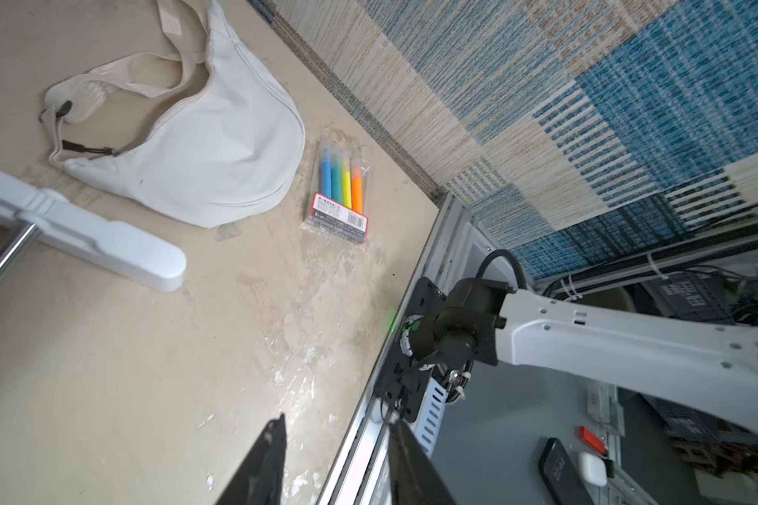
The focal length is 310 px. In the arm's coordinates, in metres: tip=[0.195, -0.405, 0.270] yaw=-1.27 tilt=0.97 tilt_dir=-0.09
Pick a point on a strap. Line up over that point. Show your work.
Strap: at (73, 99)
Spot straight below the gripper: (213, 414)
Offset right in the picture: about -0.181 m
Offset up in the picture: about 0.279 m
Picture right, in the arm's axes = (cos(yaw), sin(yaw)) = (cos(-1.27), sin(-1.27)) = (0.296, -0.955)
Picture up, in the arm's axes = (-sin(yaw), cos(yaw)) = (0.955, 0.296)
Move = offset right * picture right + offset up * picture up = -0.181 * (0.296, -0.955) + 0.279 * (0.955, 0.296) = (0.213, 0.255) m
Target = tip + move = (0.195, -0.405) + (0.213, 0.255) = (0.408, -0.150) m
Length of the move = sqrt(0.213^2 + 0.255^2) = 0.332 m
Lined up to begin with (within 0.02 m)? 0.332 >= 0.02, so no
